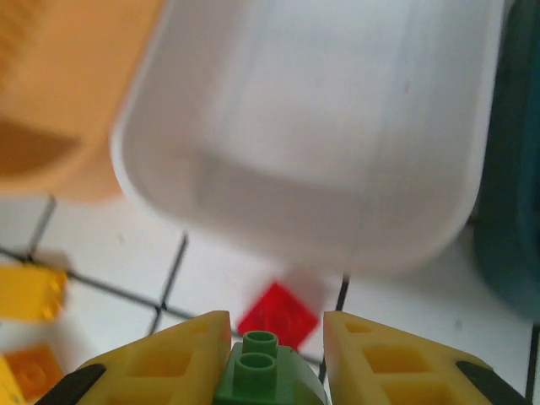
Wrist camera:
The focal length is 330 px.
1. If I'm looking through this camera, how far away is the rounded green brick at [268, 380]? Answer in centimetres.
6.9 centimetres
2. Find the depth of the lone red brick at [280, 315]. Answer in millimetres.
167 millimetres
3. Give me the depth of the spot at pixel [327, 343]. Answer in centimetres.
8.2 centimetres
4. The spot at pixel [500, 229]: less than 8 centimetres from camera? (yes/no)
No
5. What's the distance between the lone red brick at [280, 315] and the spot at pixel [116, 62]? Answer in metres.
0.214 metres
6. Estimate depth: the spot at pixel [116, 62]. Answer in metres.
0.244 metres
